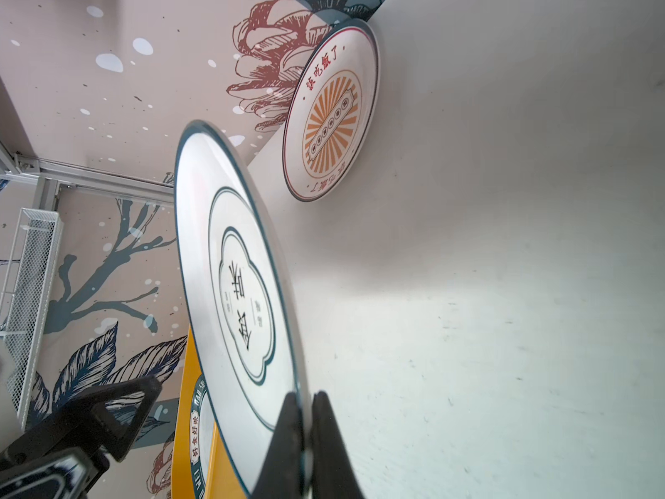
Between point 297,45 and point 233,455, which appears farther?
point 297,45

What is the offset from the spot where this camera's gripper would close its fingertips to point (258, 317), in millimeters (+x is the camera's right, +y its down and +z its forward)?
(-28, -17, 45)

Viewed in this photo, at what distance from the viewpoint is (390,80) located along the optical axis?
258 millimetres

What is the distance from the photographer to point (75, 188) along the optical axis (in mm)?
571

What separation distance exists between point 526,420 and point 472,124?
0.535 feet

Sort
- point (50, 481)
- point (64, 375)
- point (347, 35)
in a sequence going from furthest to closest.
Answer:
point (64, 375)
point (347, 35)
point (50, 481)

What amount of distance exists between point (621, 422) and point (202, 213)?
0.226 metres

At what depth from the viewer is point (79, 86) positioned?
37.2 cm

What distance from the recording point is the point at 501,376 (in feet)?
0.548

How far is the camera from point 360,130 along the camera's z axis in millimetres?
269

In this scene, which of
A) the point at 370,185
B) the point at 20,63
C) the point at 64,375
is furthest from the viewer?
the point at 64,375

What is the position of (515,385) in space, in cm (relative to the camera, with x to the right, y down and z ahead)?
(9.7, 6.8, 16.1)

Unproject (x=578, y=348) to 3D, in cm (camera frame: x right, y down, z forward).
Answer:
(11.4, 4.3, 14.3)

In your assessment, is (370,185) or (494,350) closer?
(494,350)

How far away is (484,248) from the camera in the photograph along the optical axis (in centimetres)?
18.0

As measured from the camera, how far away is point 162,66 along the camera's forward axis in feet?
1.159

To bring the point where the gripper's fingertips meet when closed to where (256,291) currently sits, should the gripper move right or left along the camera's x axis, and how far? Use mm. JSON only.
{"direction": "left", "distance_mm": 28}

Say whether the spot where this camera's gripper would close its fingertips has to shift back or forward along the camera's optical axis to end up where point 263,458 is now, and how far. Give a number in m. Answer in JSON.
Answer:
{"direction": "forward", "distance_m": 0.053}

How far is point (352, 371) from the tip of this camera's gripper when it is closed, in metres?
0.177

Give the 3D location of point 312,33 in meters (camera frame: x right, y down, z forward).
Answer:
(-0.025, -0.237, 0.323)

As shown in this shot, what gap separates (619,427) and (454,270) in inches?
3.69

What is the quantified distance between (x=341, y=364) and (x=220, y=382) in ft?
0.395

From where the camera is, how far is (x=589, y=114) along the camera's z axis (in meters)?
0.146

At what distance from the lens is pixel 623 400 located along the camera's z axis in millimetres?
131

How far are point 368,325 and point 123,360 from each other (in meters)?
0.621

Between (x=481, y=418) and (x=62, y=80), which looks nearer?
(x=481, y=418)

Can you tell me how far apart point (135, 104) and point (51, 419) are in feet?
1.345
